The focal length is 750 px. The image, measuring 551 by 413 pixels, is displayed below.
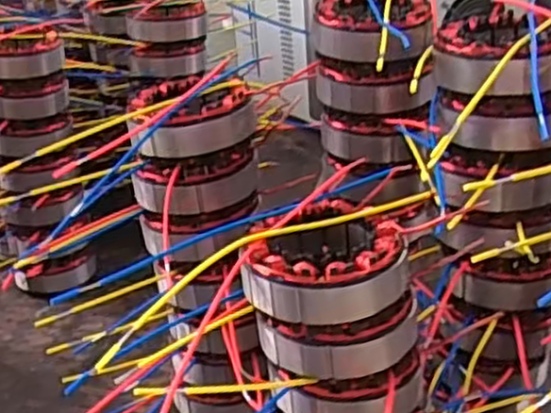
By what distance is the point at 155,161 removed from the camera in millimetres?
493

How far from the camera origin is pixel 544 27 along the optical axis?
1.454 ft

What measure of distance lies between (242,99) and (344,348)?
0.609 feet

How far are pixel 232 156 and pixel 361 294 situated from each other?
16.1 centimetres

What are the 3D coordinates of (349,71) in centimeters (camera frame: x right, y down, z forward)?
(5.3, -9.8, 54.1)

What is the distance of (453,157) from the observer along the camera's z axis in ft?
1.57

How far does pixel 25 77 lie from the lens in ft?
2.26

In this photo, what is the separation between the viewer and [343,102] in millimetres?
546

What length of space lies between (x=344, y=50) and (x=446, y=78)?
0.10 metres

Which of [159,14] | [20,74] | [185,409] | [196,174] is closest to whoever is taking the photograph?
[196,174]

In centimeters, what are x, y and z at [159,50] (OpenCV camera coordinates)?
(-12.3, -16.6, 78.9)

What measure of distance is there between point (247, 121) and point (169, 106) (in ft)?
0.18

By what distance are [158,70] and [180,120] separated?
0.34m

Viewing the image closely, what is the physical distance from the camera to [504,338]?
0.52 metres

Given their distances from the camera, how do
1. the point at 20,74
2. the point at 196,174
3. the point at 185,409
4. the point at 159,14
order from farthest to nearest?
the point at 159,14
the point at 20,74
the point at 185,409
the point at 196,174

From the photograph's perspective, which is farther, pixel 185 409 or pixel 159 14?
pixel 159 14

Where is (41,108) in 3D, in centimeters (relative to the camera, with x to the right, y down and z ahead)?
(-22.6, -9.4, 71.0)

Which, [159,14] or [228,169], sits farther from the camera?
[159,14]

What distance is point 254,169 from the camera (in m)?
0.53

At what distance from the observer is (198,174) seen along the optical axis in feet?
1.61

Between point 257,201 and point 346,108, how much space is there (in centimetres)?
9.4

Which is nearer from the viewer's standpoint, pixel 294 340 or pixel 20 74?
pixel 294 340

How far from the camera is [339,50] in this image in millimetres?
543
